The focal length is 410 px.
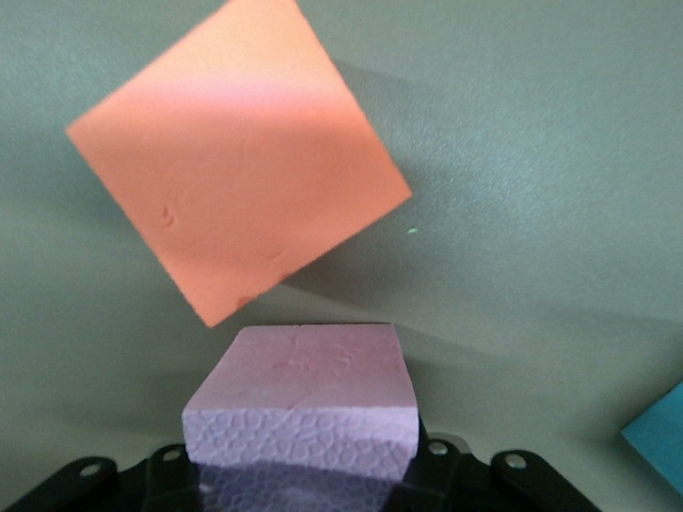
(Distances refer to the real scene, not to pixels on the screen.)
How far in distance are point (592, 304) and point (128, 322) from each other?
0.183m

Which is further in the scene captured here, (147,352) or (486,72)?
(147,352)

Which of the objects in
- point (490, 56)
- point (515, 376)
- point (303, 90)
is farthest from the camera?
point (515, 376)

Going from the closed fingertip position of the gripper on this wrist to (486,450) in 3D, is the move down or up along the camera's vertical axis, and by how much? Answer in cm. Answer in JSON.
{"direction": "down", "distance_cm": 2.0}

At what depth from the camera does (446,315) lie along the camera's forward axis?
160mm

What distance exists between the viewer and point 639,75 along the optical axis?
141 millimetres

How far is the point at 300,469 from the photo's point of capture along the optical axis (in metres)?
0.107

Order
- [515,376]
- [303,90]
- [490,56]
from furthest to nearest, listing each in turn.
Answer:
[515,376] → [490,56] → [303,90]

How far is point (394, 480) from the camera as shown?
10.7cm

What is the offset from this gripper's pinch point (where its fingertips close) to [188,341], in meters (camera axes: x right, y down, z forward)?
(-0.052, -0.026, 0.003)

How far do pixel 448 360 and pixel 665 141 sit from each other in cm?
11.1

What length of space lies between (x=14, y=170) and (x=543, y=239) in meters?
0.203

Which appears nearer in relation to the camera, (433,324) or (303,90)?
(303,90)

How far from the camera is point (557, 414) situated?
6.53 inches

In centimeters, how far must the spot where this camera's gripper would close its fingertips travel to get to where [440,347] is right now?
5.5

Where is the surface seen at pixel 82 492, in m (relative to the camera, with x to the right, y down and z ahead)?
(-0.061, 0.055, 0.096)

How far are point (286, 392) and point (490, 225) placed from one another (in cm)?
9.4

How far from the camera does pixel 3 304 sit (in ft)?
0.549

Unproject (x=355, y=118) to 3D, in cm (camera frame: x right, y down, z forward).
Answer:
(0.3, -3.1, 9.2)

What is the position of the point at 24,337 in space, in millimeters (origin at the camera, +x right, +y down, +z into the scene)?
(-133, 33, 170)

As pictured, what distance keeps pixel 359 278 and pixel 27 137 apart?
13.6 cm

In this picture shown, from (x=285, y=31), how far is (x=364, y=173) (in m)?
0.035

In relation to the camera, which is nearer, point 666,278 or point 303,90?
point 303,90

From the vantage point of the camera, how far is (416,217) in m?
0.153

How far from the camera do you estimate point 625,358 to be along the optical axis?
0.160m

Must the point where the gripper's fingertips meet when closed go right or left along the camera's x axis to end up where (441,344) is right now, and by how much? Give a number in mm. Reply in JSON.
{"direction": "right", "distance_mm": 49}

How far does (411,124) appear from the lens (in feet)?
0.483
